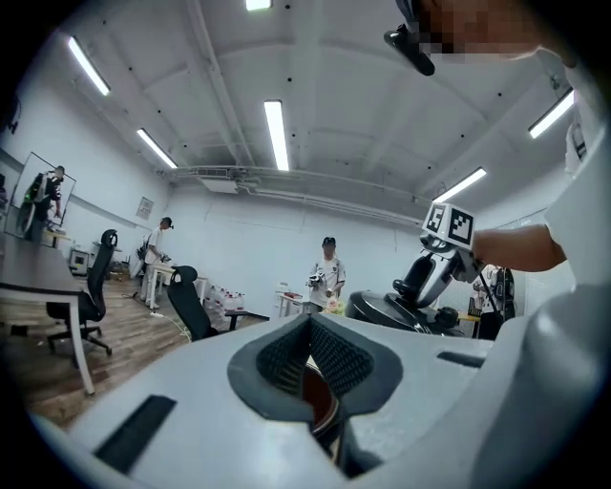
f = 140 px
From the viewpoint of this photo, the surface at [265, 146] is 280 cm away.
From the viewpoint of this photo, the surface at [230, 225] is 340 cm away.
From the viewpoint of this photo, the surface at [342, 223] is 352 cm away.
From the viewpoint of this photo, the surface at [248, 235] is 335 cm away.
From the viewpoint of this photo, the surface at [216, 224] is 339 cm away.
